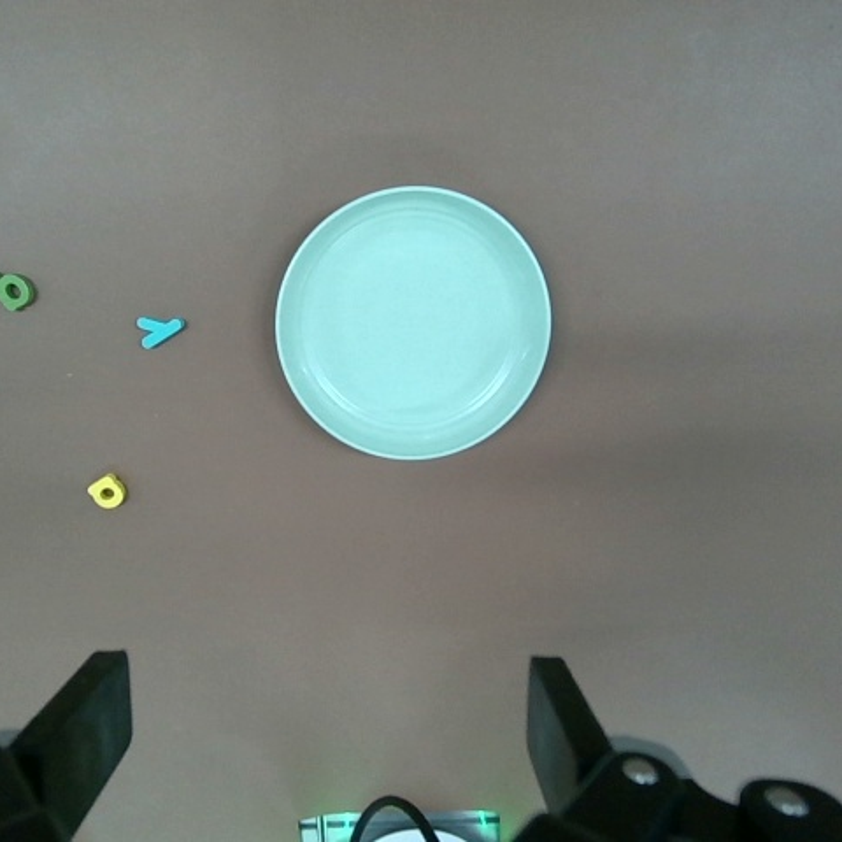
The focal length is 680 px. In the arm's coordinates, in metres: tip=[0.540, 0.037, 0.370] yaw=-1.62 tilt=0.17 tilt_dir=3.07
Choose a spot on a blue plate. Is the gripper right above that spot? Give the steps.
Blue plate: at (413, 325)
Where the gripper would land: (361, 366)
Gap right in the picture ≈ 0.040 m
Gap up in the picture ≈ 0.031 m
Picture right, in the arm's axes = (cos(yaw), sin(yaw)) = (cos(-1.62), sin(-1.62)) = (-0.049, -0.999)
Picture up, in the arm's axes = (-sin(yaw), cos(yaw)) = (0.999, -0.049)
Move = gap right × picture right + gap up × picture up = 0.040 × (-0.049, -0.999) + 0.031 × (0.999, -0.049) = (0.029, -0.041) m
Goal = tip + move = (0.540, 0.037) + (0.029, -0.041) = (0.569, -0.004) m
Distance to move = √(0.029² + (-0.041)²) = 0.050 m
Lined up (within 0.02 m)? 0.050 ≥ 0.02, so no
